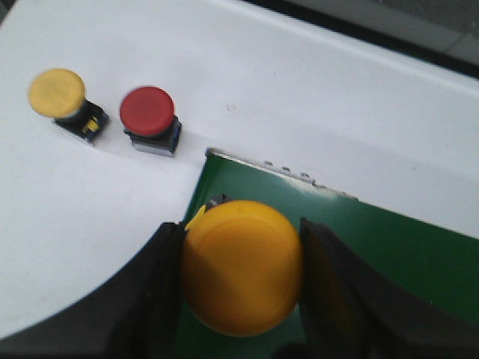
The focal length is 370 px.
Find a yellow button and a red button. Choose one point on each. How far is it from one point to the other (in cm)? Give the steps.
Yellow button: at (57, 91), depth: about 25.6 cm
Red button: at (147, 108), depth: about 25.8 cm
Offset across the image: about 6.2 cm
Depth offset = 25.8 - 25.6 = 0.2 cm
Distance = sqrt(offset across the image^2 + depth offset^2) = sqrt(6.2^2 + 0.2^2) = 6.2 cm
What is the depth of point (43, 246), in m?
0.30
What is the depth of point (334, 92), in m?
0.36
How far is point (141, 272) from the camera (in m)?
0.09
